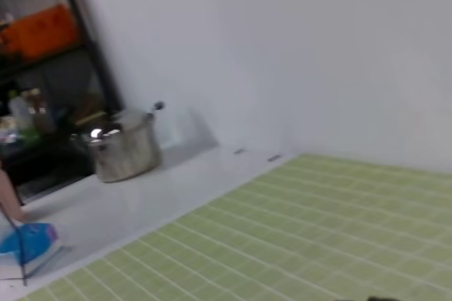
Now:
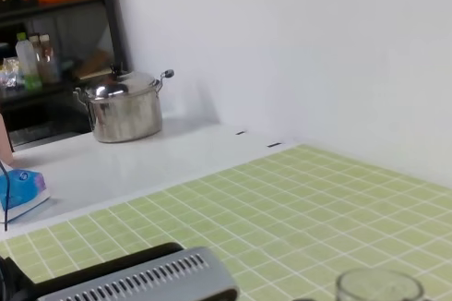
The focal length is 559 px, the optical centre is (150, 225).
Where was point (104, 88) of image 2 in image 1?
[100, 130]
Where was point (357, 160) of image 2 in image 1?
[358, 161]
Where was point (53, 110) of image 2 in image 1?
[55, 158]
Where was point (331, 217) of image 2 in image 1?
[341, 223]
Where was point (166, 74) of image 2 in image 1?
[156, 106]
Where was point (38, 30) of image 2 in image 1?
[28, 85]
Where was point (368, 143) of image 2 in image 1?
[366, 143]
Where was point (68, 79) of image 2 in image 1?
[64, 127]
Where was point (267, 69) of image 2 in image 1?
[254, 87]
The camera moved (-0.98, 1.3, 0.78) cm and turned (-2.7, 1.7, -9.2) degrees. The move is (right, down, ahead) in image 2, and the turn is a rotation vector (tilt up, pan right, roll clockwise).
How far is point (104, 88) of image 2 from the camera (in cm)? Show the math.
In image 1: (100, 130)
Lens distortion: small
Without the rotation = (100, 130) rotated by (2.7, -1.7, 9.2) degrees = (101, 94)
Disparity in y = 94 − 88 = 6 px, too small to triangulate
Depth ≈ 142.3 cm
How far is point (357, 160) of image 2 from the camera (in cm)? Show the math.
In image 1: (358, 161)
Lens distortion: small
Without the rotation = (358, 161) rotated by (2.7, -1.7, 9.2) degrees = (350, 168)
Disparity in y = 168 − 160 = 8 px, too small to triangulate
Depth ≈ 105.2 cm
